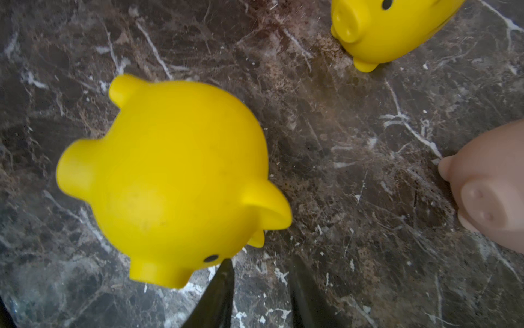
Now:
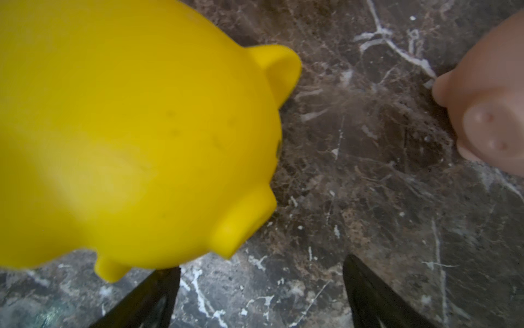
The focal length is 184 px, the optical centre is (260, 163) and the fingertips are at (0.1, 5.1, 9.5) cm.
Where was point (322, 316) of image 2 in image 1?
out of view
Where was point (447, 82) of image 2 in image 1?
[450, 163]
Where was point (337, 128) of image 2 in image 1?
[361, 178]
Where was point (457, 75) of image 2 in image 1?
[457, 160]
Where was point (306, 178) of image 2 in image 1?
[331, 212]
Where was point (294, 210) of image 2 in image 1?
[318, 237]
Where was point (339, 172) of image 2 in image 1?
[359, 214]
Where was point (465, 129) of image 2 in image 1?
[462, 201]
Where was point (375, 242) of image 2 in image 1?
[384, 283]
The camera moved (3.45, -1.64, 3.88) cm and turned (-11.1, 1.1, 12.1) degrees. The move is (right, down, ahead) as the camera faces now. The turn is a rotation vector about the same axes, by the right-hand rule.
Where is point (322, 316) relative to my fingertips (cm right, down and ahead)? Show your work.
Same point in image 1: out of view, so can't triangulate
Depth by eye ≈ 14.6 cm
Right of the camera ≈ 5.0 cm
Down from the camera ≈ 11.4 cm
From the fingertips = (right, down, depth) - fingertips = (5.0, 11.4, 14.6) - (0.1, 5.1, 9.5) = (4.9, 6.3, 5.1) cm
Between the fingers? no
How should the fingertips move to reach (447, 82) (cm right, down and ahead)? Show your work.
Same point in image 1: (450, 163)
Lens distortion: small
Without the rotation = (450, 163) rotated by (11.1, -1.1, -12.1) degrees = (442, 87)
Shift in x = 442 - 447 = -5 px, too small to triangulate
Depth by eye ≈ 14.4 cm
Right of the camera ≈ 14.7 cm
Down from the camera ≈ -5.9 cm
From the fingertips = (right, down, depth) - fingertips = (14.7, -5.9, 14.4) - (0.1, 5.1, 9.5) = (14.6, -11.0, 4.9) cm
Between the fingers? no
